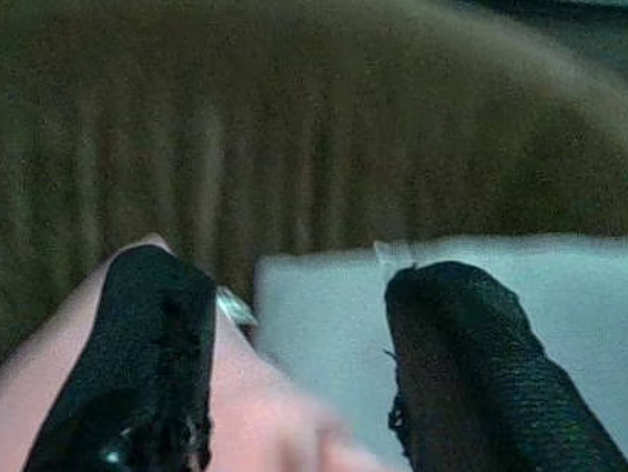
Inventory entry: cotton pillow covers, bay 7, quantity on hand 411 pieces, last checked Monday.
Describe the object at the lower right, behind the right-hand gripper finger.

Pale, whitish-grey, cloth-like item

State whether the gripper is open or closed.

It is open

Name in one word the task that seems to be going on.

Tidying

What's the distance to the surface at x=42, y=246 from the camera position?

~49.2 cm.

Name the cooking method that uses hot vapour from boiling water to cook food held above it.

Steaming

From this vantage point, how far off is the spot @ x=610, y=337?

~34.0 cm.

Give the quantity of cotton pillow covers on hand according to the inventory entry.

There are 411 pieces on hand.

